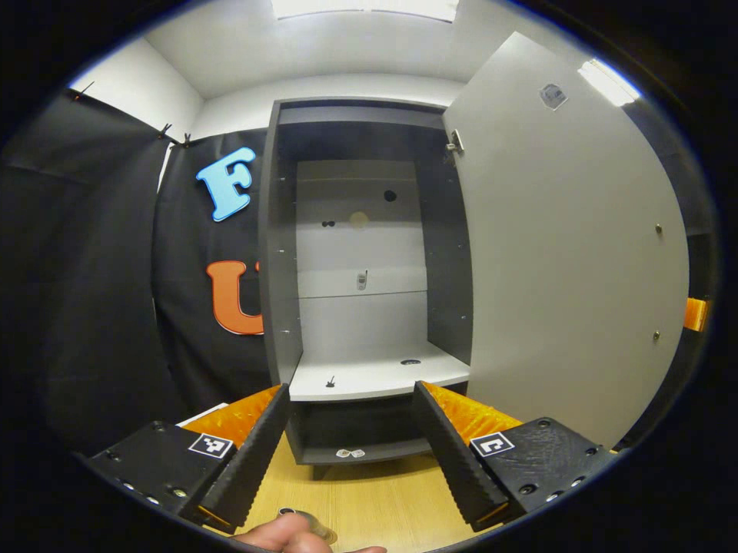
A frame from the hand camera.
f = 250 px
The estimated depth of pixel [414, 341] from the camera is twenty-five inches.
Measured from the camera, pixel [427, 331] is twenty-five inches away.
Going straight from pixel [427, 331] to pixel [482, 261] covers thirteen inches.
